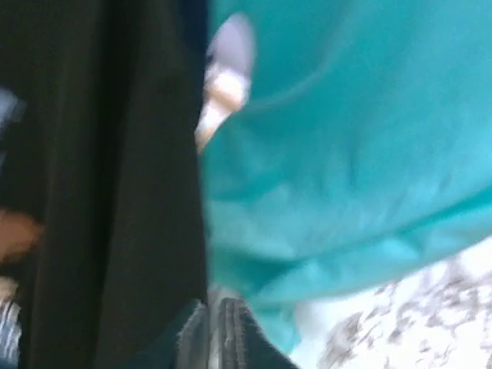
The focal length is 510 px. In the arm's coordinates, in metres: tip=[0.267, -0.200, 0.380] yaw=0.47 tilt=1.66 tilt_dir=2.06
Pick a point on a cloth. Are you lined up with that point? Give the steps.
Cloth: at (18, 73)
Spot straight below the gripper: below the image
Offset right in the image ≈ -0.119 m
Offset up in the image ≈ 0.196 m
Image right, in the arm's axes = (cos(yaw), sin(yaw)) = (cos(0.47), sin(0.47)) = (0.892, 0.453)
Image up, in the arm's axes = (-sin(yaw), cos(yaw)) = (-0.453, 0.892)
Move = offset right * image right + offset up * image up = -0.119 * (0.892, 0.453) + 0.196 * (-0.453, 0.892) = (-0.195, 0.121) m
Goal = tip + move = (0.267, -0.200) + (-0.195, 0.121) = (0.072, -0.079) m
Length of the move = sqrt((-0.195)^2 + 0.121^2) = 0.229 m
Lined up (within 0.02 m)? 0.229 >= 0.02, so no
